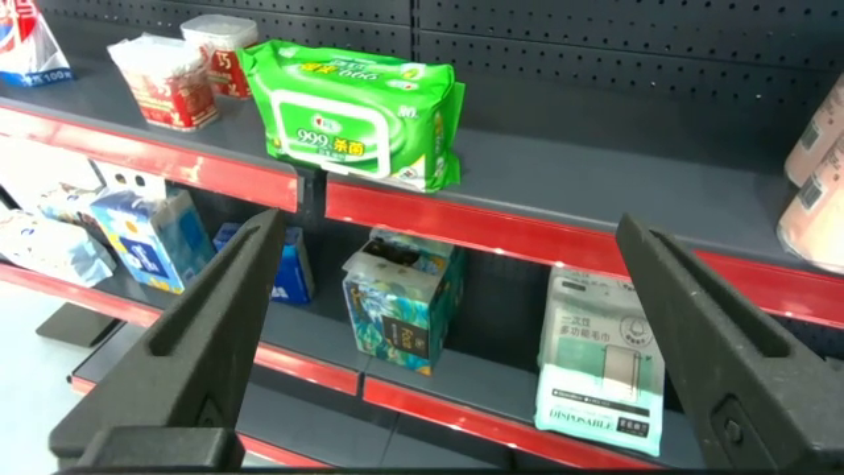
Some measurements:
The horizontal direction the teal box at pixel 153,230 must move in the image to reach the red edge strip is right.
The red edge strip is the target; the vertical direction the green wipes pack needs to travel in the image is down.
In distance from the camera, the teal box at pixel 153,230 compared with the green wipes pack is farther.
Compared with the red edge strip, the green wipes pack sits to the left in the photo.
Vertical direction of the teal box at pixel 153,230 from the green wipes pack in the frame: down
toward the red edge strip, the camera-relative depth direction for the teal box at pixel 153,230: closer
